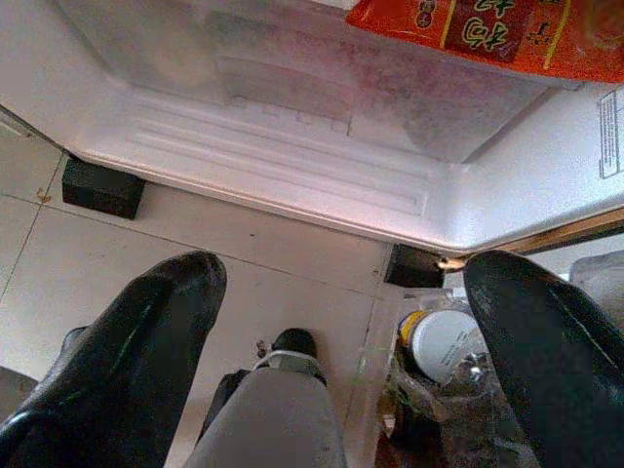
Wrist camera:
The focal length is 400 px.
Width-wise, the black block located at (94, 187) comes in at 0.071 meters.
